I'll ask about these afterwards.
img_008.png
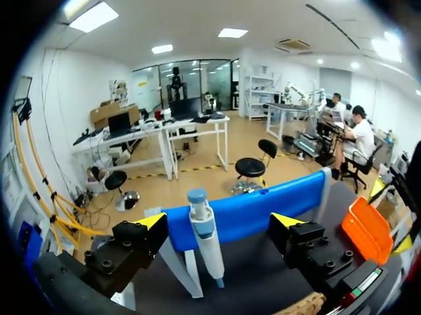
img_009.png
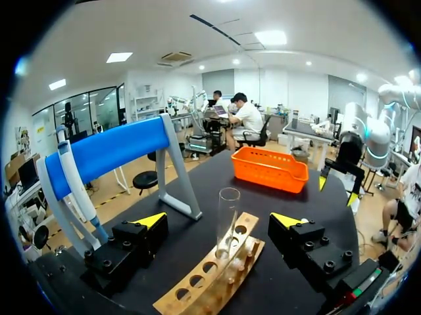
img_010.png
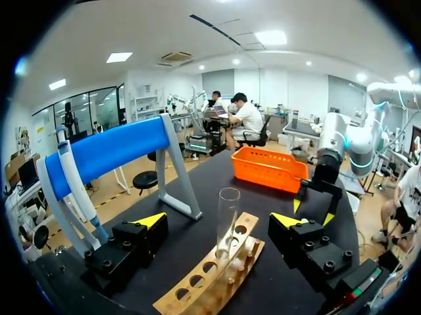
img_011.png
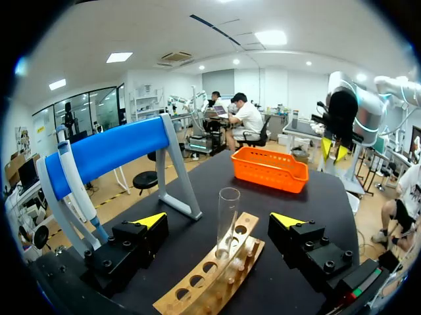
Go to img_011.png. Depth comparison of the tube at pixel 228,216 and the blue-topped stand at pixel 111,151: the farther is the blue-topped stand.
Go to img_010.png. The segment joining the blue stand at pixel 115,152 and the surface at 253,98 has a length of 18.2 ft.
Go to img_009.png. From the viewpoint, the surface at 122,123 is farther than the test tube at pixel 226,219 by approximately 14.5 ft.
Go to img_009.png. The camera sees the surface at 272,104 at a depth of 14.2 ft.
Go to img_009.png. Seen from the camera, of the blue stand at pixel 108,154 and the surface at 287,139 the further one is the surface at 287,139.
